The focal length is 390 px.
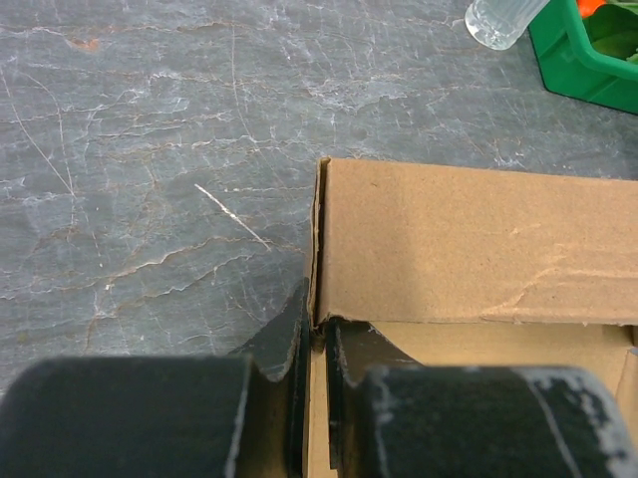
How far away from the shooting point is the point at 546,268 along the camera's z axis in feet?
0.333

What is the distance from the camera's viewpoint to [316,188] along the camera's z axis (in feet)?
0.385

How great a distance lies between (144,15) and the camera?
0.306 m

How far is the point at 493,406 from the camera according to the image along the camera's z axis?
0.103 ft

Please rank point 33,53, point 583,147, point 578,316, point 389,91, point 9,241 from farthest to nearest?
point 583,147 > point 389,91 > point 33,53 > point 9,241 > point 578,316

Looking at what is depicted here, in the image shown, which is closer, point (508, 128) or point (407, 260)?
point (407, 260)

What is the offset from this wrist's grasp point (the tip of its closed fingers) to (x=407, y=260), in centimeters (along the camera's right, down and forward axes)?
(2.4, -1.4, -4.8)

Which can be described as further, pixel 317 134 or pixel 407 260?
pixel 317 134

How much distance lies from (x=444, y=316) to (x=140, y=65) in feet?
0.976

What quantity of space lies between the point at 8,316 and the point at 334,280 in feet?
0.692

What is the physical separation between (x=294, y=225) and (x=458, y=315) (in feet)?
0.652

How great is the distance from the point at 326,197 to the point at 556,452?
0.087m

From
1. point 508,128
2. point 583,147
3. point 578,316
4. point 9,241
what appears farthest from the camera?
point 583,147

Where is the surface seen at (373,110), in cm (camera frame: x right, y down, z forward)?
(4.3, -11.6, 34.7)

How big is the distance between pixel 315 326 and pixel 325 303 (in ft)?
0.039

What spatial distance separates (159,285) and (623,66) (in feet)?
1.562

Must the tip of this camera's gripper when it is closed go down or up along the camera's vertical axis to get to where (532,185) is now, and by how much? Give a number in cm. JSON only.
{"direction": "up", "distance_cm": 3.5}

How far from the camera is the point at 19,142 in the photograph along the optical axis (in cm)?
24.4

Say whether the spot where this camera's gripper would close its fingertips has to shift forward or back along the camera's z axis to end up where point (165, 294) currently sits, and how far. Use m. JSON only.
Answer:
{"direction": "forward", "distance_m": 0.091}

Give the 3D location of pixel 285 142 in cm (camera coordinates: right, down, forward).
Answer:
(-3.1, -7.6, 30.6)

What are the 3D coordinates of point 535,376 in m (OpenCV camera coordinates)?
(0.018, 0.012, 0.033)

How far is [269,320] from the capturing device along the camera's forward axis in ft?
0.337

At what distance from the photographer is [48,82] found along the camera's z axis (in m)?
0.264

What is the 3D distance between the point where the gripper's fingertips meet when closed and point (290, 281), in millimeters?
121

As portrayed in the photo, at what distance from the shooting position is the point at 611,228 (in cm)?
10.8

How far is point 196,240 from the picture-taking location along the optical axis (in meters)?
0.258
